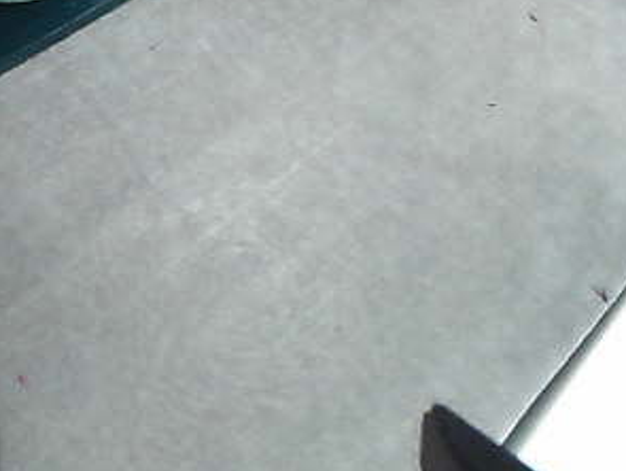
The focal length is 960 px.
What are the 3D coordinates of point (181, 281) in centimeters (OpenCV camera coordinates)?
(-5.2, 1.8, 38.0)

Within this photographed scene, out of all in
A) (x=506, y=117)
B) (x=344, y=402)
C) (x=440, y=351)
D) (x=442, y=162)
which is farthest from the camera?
(x=506, y=117)

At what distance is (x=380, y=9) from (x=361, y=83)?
51 millimetres

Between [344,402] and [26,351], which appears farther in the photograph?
[344,402]

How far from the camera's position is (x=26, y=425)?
1.085ft

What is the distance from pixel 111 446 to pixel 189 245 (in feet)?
0.291

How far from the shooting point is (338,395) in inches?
15.40

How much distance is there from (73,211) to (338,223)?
11.9cm

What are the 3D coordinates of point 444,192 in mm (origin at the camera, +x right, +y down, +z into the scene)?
(61, -21, 462)

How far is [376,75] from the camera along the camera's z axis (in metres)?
0.474

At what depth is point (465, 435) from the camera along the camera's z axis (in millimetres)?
114

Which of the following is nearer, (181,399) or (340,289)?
(181,399)

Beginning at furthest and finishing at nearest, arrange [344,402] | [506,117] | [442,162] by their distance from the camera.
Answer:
[506,117] → [442,162] → [344,402]

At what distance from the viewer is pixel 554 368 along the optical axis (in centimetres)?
44.6

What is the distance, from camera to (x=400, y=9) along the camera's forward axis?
0.501 meters

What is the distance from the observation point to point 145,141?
1.312 feet

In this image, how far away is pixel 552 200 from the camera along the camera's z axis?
0.491 meters

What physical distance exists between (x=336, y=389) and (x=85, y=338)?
0.104 meters

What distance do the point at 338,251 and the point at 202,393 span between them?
0.093m

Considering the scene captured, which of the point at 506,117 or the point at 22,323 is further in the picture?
the point at 506,117

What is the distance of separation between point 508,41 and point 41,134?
267 millimetres

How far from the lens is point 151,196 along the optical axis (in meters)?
0.390

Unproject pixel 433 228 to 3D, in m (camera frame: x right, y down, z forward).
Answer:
(0.055, -0.004, 0.450)
